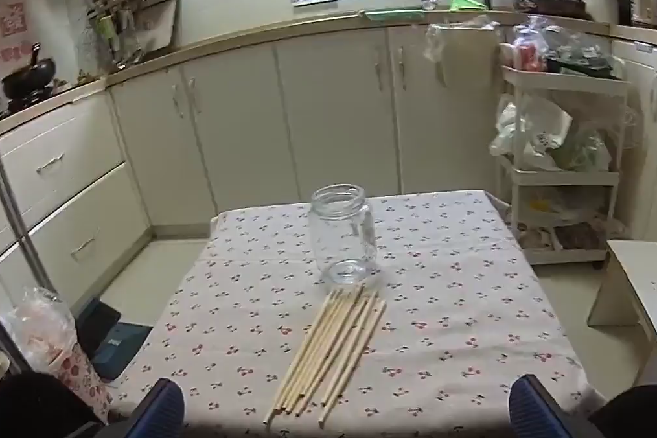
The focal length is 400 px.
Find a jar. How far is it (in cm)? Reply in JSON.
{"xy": [341, 227], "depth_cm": 49.1}
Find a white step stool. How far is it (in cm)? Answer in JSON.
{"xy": [643, 289], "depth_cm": 67.3}
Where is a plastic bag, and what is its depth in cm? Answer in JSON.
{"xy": [43, 327], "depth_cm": 71.8}
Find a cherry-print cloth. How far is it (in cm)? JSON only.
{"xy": [467, 321], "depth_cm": 44.3}
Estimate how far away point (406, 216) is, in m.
0.68
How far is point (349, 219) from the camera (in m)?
0.49
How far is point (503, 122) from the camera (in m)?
1.01
